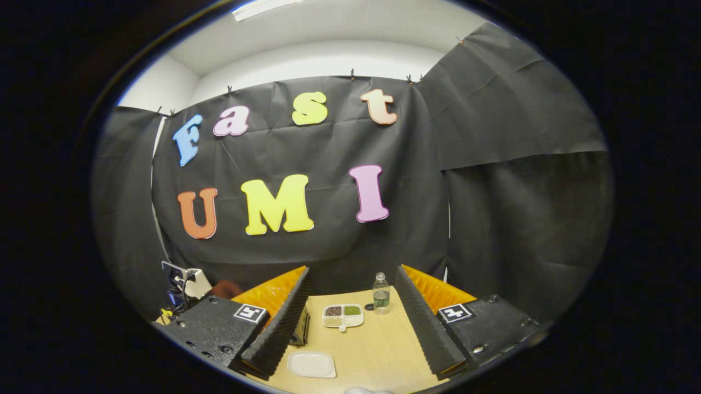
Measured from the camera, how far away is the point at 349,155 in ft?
2.802

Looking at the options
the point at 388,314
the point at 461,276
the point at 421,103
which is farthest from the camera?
the point at 421,103

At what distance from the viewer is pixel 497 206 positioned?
53.4 centimetres

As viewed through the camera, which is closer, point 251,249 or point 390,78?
point 251,249

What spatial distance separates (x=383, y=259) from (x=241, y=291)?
784 mm

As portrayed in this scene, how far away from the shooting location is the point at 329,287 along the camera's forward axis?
79.8cm

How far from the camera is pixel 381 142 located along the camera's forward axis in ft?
2.857

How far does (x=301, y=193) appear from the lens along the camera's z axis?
81.8 cm

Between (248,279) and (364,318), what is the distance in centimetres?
59.7

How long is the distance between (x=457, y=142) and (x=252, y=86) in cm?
128.3

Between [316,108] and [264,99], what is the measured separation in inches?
13.75

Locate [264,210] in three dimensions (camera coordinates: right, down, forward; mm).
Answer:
(-423, 55, 777)

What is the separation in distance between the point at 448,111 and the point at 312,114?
0.744 metres

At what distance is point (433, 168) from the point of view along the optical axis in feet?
2.877

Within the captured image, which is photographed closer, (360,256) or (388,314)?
(388,314)

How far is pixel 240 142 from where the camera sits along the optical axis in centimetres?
74.8

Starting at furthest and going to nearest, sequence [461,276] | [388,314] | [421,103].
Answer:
[421,103], [461,276], [388,314]

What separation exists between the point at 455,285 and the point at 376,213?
69.0cm

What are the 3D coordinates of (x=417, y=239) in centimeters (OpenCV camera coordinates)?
(35.1, 23.7, 85.6)

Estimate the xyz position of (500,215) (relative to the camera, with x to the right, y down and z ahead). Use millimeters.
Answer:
(615, 69, 519)

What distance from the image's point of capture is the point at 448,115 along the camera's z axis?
0.723m

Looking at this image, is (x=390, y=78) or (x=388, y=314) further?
(x=390, y=78)

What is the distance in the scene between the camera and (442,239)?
0.862m
